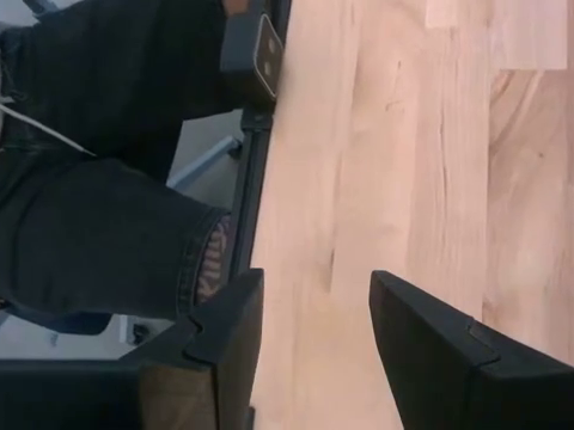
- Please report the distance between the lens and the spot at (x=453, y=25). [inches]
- 11.0 inches
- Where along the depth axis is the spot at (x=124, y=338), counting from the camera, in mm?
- 1133 millimetres
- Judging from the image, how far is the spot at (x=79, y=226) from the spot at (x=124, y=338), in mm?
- 786 millimetres
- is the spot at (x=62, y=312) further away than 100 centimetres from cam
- No
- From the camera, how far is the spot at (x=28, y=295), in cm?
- 49.9 centimetres
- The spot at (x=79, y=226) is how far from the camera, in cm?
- 46.6 centimetres
